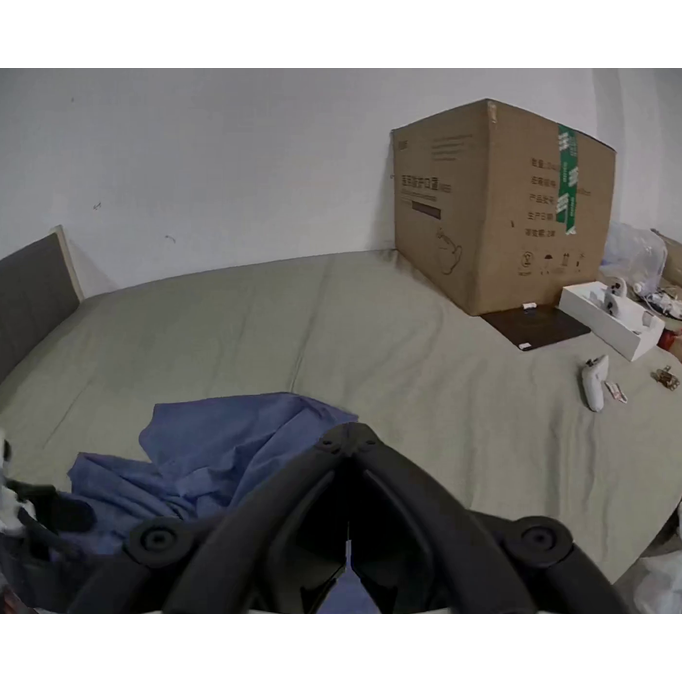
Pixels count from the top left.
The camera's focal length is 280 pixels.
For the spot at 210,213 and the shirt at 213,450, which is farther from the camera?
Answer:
The spot at 210,213
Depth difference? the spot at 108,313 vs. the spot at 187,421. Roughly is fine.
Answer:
Around 367 mm
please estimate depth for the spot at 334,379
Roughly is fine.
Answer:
Around 460 mm
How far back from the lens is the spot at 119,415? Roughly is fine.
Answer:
Around 384 mm
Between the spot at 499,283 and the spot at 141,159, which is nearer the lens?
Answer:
The spot at 499,283
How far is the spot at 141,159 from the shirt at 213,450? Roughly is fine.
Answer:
Around 1093 mm
